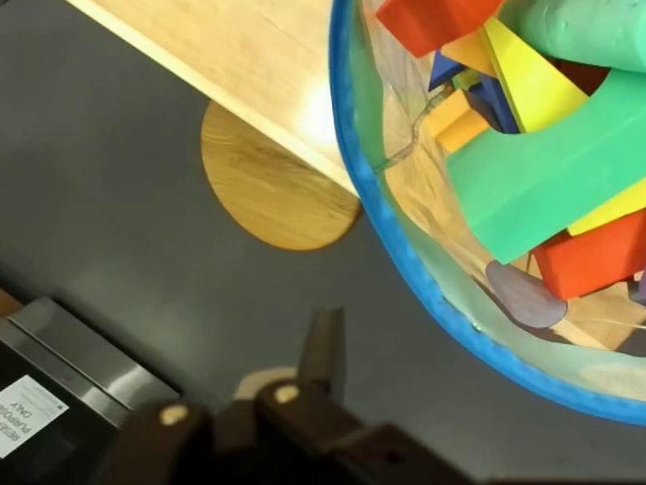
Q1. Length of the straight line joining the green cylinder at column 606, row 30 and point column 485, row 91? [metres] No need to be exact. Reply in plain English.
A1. I'd say 0.15 m.

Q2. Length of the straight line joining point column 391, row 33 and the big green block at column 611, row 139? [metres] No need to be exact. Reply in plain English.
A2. I'd say 0.14 m.

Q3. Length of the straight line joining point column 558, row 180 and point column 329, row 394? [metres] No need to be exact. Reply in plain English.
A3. I'd say 0.22 m.

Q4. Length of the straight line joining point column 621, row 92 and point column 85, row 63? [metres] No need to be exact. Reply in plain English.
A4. I'd say 2.09 m.

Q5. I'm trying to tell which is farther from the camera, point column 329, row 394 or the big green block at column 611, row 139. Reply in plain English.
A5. That would be the big green block at column 611, row 139.

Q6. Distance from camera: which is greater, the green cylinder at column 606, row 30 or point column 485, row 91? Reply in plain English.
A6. The farther one is point column 485, row 91.

